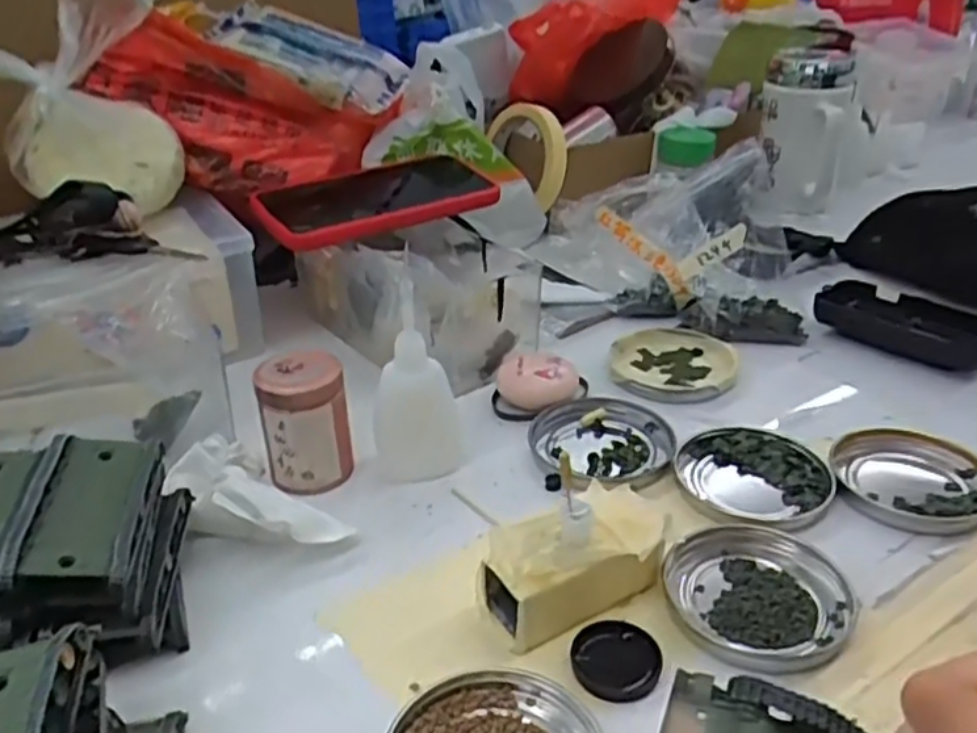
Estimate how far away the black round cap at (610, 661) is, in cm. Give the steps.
Edges: (570, 661), (662, 661)
True size ~ 3.7 cm
Apparent size = 662 - 570 = 92 px
Focal length ~ 840 px
Depth = focal length * true size / apparent size = 840 * 3.7 / 92 = 33.8 cm
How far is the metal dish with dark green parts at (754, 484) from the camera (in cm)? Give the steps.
Edges: (673, 461), (835, 490)
True size ~ 8.7 cm
Apparent size = sqrt((835 - 673)**2 + (490 - 461)**2) = 165 px
Depth = focal length * true size / apparent size = 840 * 8.7 / 165 = 44.3 cm
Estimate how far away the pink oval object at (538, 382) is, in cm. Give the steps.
Edges: (496, 383), (580, 383)
True size ~ 5.1 cm
Apparent size = 580 - 496 = 84 px
Depth = focal length * true size / apparent size = 840 * 5.1 / 84 = 51.0 cm
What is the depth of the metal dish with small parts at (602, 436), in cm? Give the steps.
Edges: (528, 440), (676, 442)
True size ~ 8.4 cm
Apparent size = sqrt((676 - 528)**2 + (442 - 440)**2) = 148 px
Depth = focal length * true size / apparent size = 840 * 8.4 / 148 = 47.7 cm
